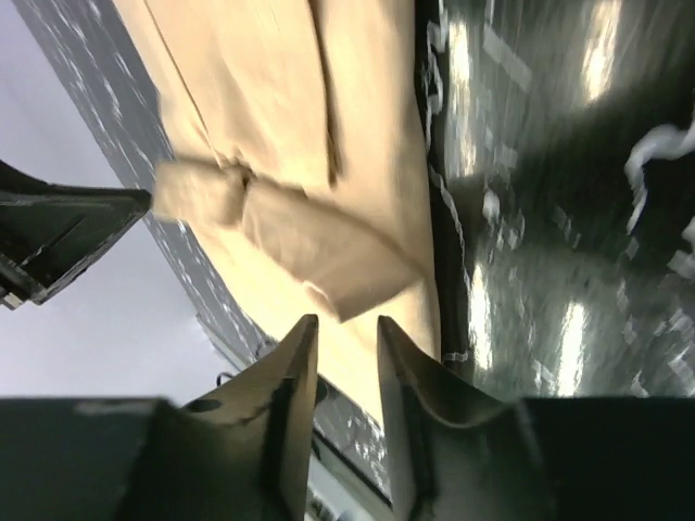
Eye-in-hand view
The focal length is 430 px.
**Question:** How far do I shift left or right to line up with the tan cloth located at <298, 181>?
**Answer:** 22 mm to the left, approximately.

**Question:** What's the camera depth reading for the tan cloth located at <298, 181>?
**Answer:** Somewhere near 193 mm.

